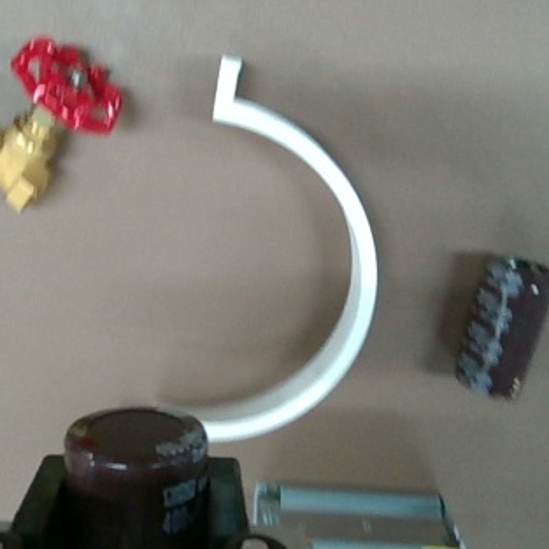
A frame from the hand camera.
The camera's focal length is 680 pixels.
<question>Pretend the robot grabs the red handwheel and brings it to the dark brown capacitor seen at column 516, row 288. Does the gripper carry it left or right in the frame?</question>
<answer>Right.</answer>
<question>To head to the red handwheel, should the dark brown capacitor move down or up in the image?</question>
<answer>Up.</answer>
